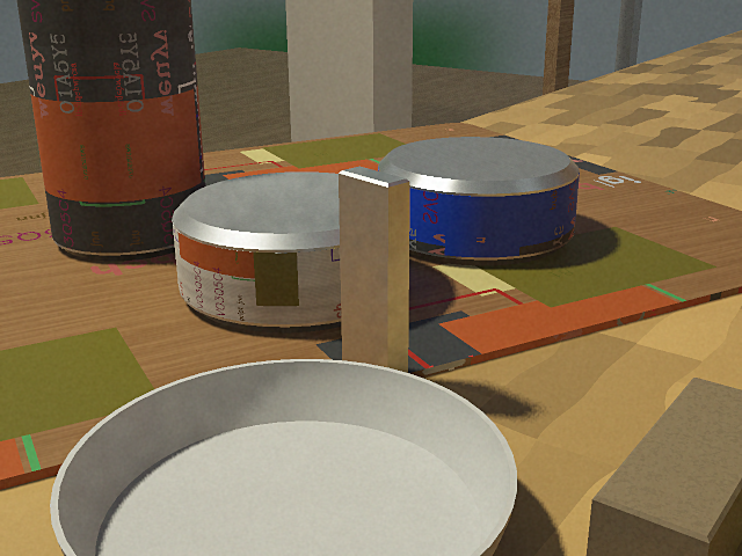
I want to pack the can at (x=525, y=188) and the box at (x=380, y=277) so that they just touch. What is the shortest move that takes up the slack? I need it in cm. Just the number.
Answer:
9.0
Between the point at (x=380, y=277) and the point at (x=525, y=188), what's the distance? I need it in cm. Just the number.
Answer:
11.8
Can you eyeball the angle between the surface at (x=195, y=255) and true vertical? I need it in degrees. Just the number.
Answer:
0
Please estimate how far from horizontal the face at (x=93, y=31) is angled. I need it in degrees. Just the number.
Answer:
90
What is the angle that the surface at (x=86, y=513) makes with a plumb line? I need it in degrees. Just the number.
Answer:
24
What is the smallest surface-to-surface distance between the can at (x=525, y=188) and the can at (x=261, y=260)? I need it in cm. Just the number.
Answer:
1.1
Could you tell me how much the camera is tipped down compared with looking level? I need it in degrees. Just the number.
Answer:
22
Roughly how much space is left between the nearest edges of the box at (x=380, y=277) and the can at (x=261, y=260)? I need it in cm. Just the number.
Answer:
2.5
